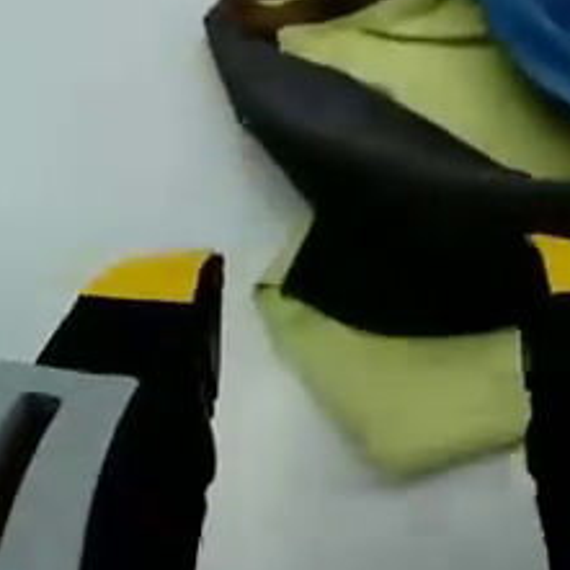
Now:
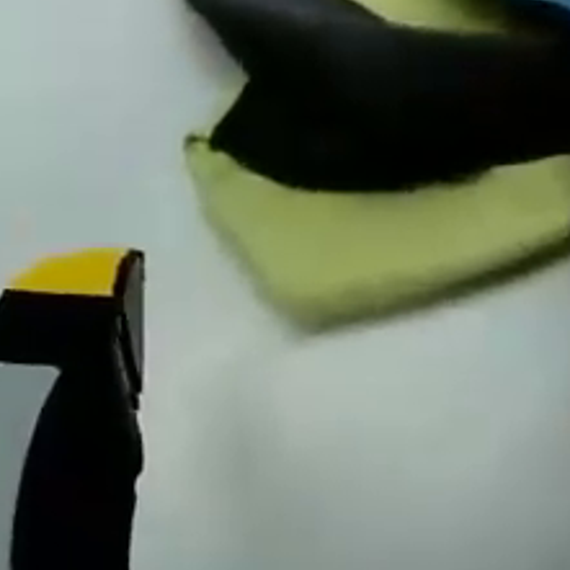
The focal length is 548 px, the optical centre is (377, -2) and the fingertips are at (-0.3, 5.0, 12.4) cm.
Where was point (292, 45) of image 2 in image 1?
[355, 173]
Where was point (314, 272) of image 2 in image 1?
[399, 423]
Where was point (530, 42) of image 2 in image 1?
out of view
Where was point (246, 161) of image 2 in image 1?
[321, 308]
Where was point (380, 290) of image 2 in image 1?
[466, 439]
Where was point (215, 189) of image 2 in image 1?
[291, 338]
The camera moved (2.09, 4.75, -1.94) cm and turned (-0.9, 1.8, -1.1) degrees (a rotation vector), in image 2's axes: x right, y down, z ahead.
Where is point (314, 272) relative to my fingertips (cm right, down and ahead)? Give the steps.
In image 1: (399, 423)
Lens distortion: too large to triangulate
Depth ≈ 15.9 cm
Right of the camera ≈ -2.0 cm
Down from the camera ≈ 8.7 cm
From the fingertips = (right, down, depth) − fingertips = (-2.0, 8.7, 15.9) − (-0.3, 5.0, 12.4) = (-1.7, 3.7, 3.5) cm
Would the fingertips close on that exact spot? no
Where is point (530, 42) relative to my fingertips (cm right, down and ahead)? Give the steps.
In image 1: out of view, so can't triangulate
Depth ≈ 20.2 cm
Right of the camera ≈ 5.8 cm
Down from the camera ≈ 1.7 cm
From the fingertips = (right, down, depth) − fingertips = (5.8, 1.7, 20.2) − (-0.3, 5.0, 12.4) = (6.1, -3.3, 7.8) cm
Would the fingertips close on that exact spot? no
